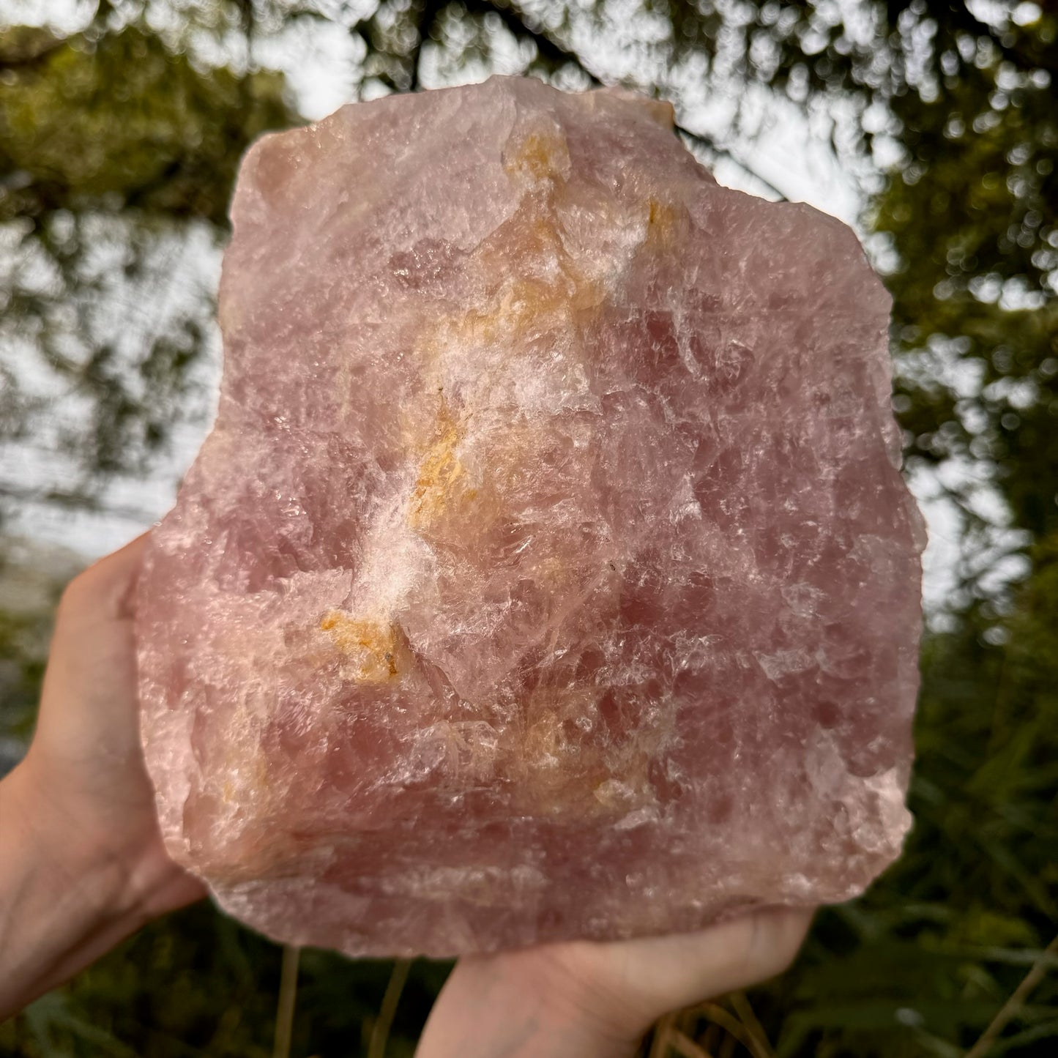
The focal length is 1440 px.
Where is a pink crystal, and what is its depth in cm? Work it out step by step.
Location: (531, 543)
Edge pixels: (518, 943), (544, 86)
Span in pixels = sqrt((544 - 518)^2 + (943 - 86)^2) = 857 px
Actual span ≈ 27.0 cm
Distance = focal length * actual span / span in pixels = 1440 * 27.0 / 857 = 45.4 cm
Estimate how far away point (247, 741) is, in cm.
44.2
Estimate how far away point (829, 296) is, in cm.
45.4
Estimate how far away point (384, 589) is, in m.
0.44
